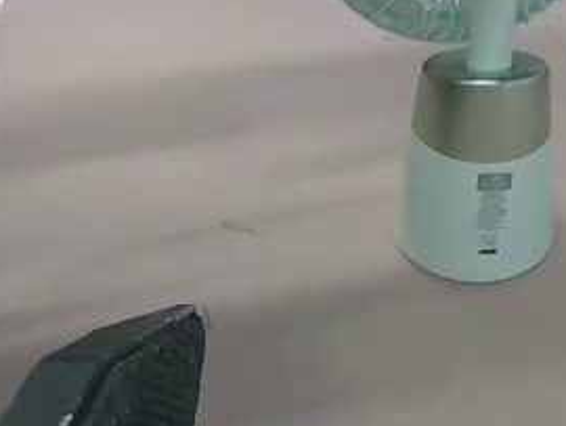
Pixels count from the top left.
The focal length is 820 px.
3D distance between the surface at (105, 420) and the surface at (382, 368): 28 centimeters
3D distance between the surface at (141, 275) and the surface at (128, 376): 33 centimeters
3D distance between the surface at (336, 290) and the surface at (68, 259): 13 centimeters
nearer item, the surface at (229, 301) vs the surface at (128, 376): The surface at (128, 376)
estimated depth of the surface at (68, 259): 42 centimeters
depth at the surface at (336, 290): 38 centimeters
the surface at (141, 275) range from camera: 40 centimeters
